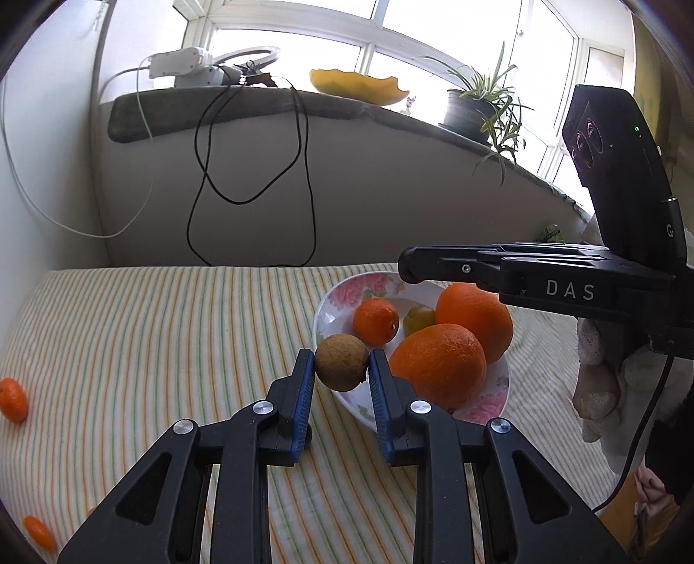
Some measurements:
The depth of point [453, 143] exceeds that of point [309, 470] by 30 centimeters.
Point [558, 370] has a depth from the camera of 25 centimeters.
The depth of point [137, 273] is 23 centimeters.
